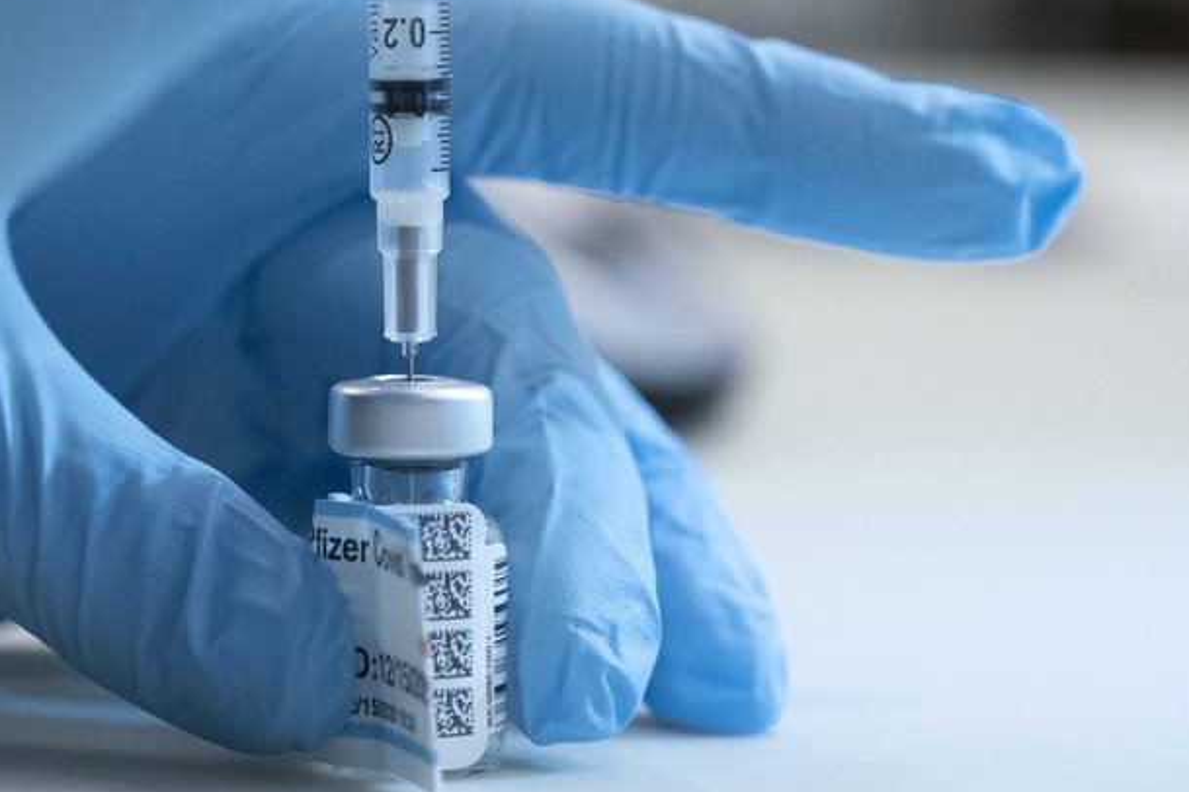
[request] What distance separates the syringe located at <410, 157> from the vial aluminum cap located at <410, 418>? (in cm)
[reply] 2.5 centimeters.
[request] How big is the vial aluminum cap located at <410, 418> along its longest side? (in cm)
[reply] 1.3 centimeters.
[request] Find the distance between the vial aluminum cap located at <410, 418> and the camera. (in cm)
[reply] 27.3 centimeters.
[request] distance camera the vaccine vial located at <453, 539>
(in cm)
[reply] 26.8 centimeters.
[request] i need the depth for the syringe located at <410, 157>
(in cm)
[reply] 28.5 centimeters.
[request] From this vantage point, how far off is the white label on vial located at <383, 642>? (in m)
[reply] 0.270 meters.
